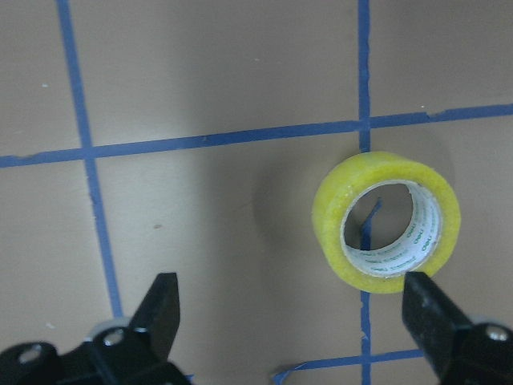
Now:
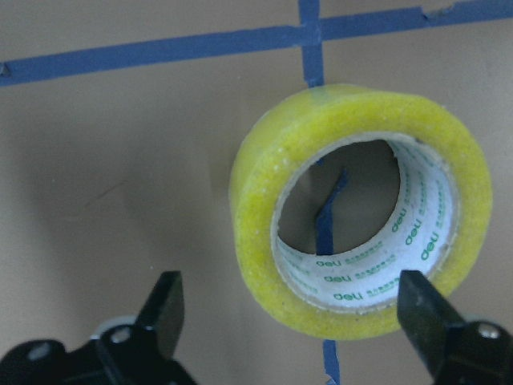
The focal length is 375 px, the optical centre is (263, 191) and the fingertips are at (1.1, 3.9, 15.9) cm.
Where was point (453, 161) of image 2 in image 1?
[438, 196]
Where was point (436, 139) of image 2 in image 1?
[428, 184]
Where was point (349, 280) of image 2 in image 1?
[380, 262]
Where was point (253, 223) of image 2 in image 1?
[332, 222]
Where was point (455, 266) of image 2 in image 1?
[440, 254]
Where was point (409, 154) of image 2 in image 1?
[416, 191]
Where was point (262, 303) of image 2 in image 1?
[333, 267]
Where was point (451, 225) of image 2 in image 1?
[438, 231]
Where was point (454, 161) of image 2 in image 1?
[439, 196]
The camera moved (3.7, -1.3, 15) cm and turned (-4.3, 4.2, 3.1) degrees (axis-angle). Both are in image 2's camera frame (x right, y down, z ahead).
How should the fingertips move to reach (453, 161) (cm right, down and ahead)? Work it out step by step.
In image 1: (438, 196)
Lens distortion: small
Without the rotation = (438, 196) rotated by (4.3, -4.2, -3.1) degrees = (405, 160)
Parallax in x = 405 - 453 = -48 px
Pixels from centre = 405 - 263 = 142 px
Depth = (focal length * move right - pixels from centre * move ahead) / parallax = (375 * 3.7 - 142 * 15) / (-48) = (1387.5 - 2130) / (-48) = -742.5 / (-48) = 15.5 cm
Right of the camera = (x - centre x) * depth / focal length = (453 - 263) * 15.5 / 375 = 7.9 cm
Down from the camera = (y - centre y) * depth / focal length = (161 - 191) * 15.5 / 375 = -1.2 cm
From the fingertips = (right, down, depth) - fingertips = (7.9, -1.2, 15.5) - (1.1, 3.9, 15.9) = (6.8, -5.1, -0.4) cm
Between the fingers? no
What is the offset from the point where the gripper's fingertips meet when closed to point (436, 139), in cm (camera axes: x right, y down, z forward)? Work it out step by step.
In image 1: (428, 184)
Lens distortion: small
Without the rotation = (428, 184) rotated by (4.3, -4.2, -3.1) degrees = (396, 148)
Parallax in x = 396 - 436 = -40 px
Pixels from centre = 396 - 263 = 133 px
Depth = (focal length * move right - pixels from centre * move ahead) / parallax = (375 * 3.7 - 133 * 15) / (-40) = (1387.5 - 1995) / (-40) = -607.5 / (-40) = 15.2 cm
Right of the camera = (x - centre x) * depth / focal length = (436 - 263) * 15.2 / 375 = 7.0 cm
Down from the camera = (y - centre y) * depth / focal length = (139 - 191) * 15.2 / 375 = -2.1 cm
From the fingertips = (right, down, depth) - fingertips = (7.0, -2.1, 15.2) - (1.1, 3.9, 15.9) = (5.9, -6.0, -0.7) cm
Between the fingers? no
